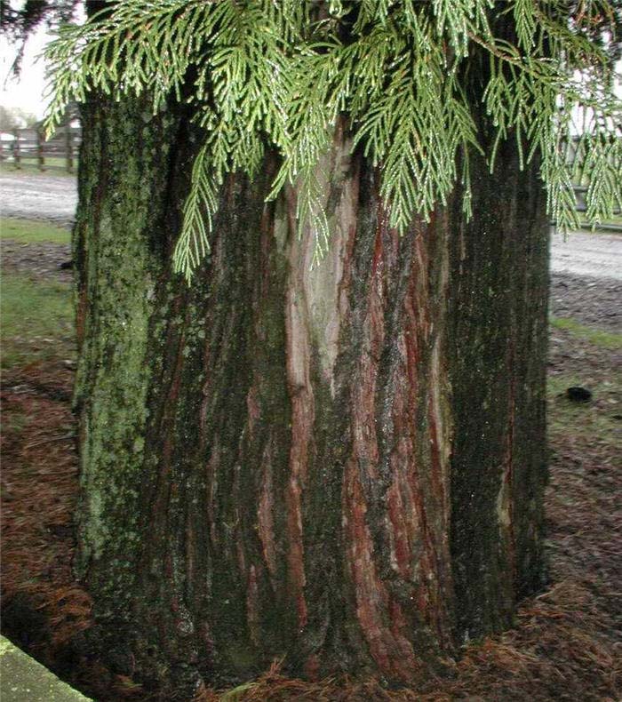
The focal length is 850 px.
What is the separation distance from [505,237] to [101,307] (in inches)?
56.1

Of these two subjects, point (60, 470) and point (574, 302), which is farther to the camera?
point (574, 302)

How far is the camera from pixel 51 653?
3129 mm

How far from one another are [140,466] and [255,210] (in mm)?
1006

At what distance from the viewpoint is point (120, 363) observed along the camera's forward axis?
116 inches

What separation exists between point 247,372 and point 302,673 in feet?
3.68

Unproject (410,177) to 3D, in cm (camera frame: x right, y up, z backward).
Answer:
(29, 50, -246)

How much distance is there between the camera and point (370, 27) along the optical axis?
232 centimetres

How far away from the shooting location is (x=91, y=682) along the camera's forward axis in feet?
10.1

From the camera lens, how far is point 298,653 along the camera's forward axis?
3059 millimetres

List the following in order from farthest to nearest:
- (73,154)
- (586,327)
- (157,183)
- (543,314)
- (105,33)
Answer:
(73,154)
(586,327)
(543,314)
(157,183)
(105,33)

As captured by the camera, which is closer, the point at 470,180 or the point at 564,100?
the point at 564,100

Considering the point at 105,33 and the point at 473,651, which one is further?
the point at 473,651

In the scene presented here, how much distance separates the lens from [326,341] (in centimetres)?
274

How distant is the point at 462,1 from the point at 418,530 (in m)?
1.70

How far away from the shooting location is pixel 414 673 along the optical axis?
308 centimetres

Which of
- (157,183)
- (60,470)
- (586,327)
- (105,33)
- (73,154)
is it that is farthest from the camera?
(73,154)

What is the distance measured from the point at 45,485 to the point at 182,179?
217 centimetres

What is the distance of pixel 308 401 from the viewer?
279 cm

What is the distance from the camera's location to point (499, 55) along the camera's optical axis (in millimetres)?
2260

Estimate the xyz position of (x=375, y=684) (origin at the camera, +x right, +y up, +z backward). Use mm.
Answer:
(230, -1192, -3049)

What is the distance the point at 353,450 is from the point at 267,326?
0.50 m

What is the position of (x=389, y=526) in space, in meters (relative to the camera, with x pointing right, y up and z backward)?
(0.27, -0.60, -2.90)
